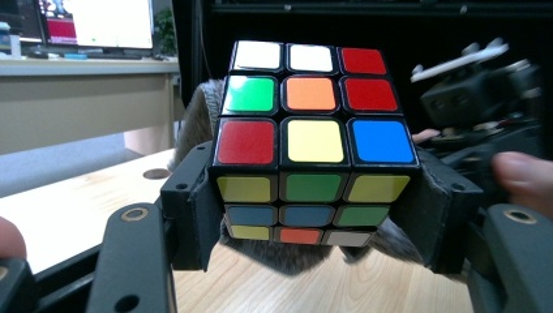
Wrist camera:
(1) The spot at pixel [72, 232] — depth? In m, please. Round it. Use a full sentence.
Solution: The spot at pixel [72, 232] lies at roughly 0.3 m from the camera.
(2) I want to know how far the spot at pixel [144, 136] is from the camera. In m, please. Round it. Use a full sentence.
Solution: The distance between the camera and the spot at pixel [144, 136] comes out to 2.1 m.
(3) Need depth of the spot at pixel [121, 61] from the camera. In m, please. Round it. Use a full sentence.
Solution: The estimated depth of the spot at pixel [121, 61] from the camera is 1.6 m.
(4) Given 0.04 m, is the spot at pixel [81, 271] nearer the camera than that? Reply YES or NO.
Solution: NO
